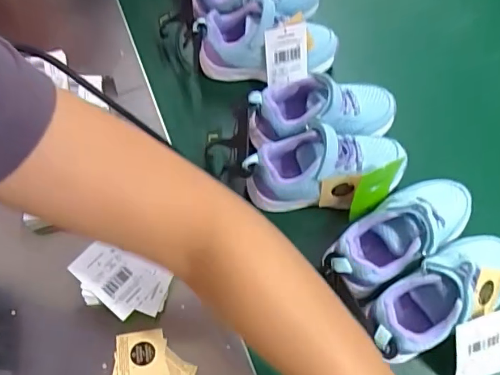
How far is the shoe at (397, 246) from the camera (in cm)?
42.0
